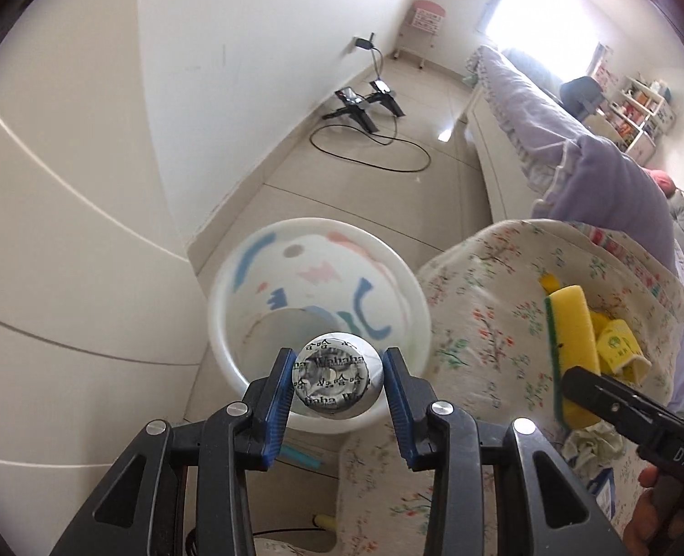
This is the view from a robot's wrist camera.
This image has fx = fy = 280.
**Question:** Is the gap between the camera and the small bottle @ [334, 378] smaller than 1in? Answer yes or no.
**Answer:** No.

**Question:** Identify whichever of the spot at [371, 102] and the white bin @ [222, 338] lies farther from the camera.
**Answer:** The spot at [371, 102].

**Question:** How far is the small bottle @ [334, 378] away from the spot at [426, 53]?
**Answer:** Approximately 126.6in.

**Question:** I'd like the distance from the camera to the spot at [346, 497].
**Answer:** Approximately 8.8in.

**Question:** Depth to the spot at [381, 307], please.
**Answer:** Approximately 11.9in.

